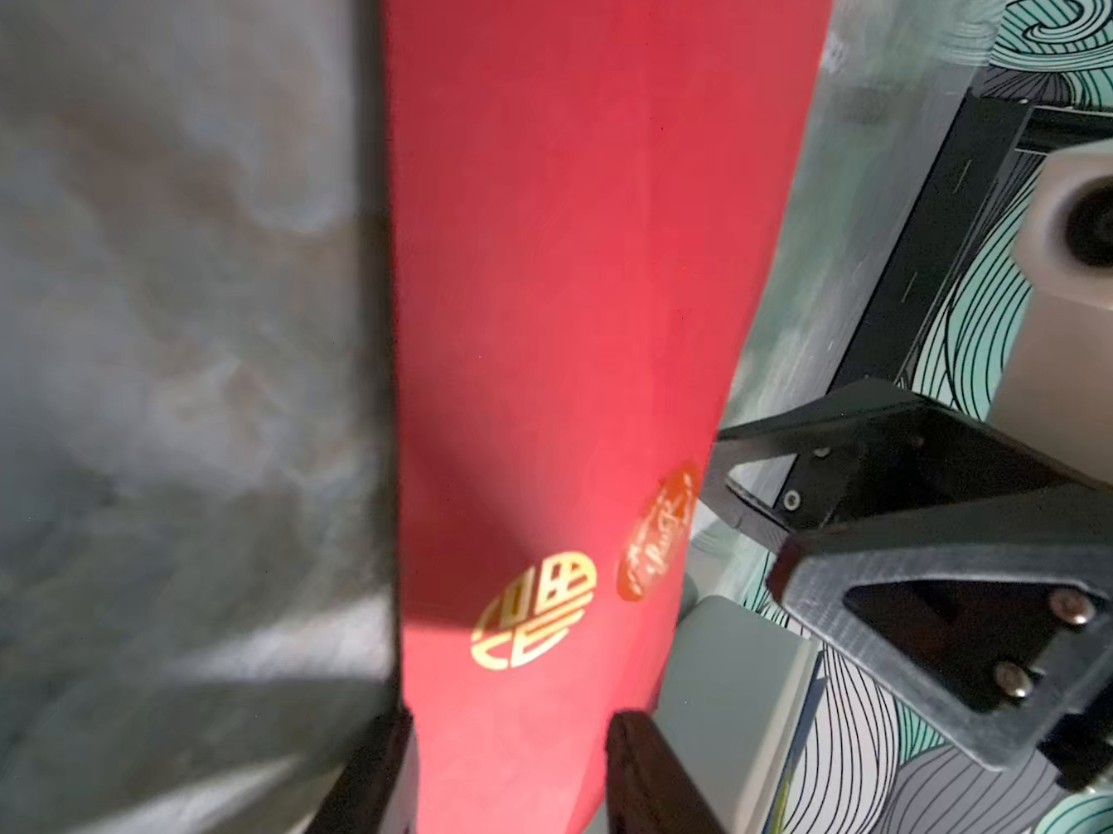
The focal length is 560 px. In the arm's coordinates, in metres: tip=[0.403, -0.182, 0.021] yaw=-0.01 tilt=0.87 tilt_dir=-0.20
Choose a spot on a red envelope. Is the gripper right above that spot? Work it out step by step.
Red envelope: at (604, 47)
Where the gripper would land: (464, 691)
Offset right in the picture ≈ 0.025 m
Offset up in the picture ≈ 0.091 m
Picture right, in the arm's axes = (cos(yaw), sin(yaw)) = (cos(-0.01), sin(-0.01)) = (1.000, -0.010)
Picture up, in the arm's axes = (-sin(yaw), cos(yaw)) = (0.010, 1.000)
Move = offset right × picture right + offset up × picture up = 0.025 × (1.000, -0.010) + 0.091 × (0.010, 1.000) = (0.026, 0.091) m
Goal = tip + move = (0.403, -0.182) + (0.026, 0.091) = (0.429, -0.091) m
Length of the move = √(0.026² + 0.091²) = 0.095 m
Lined up (within 0.02 m)? 0.095 ≥ 0.02, so no
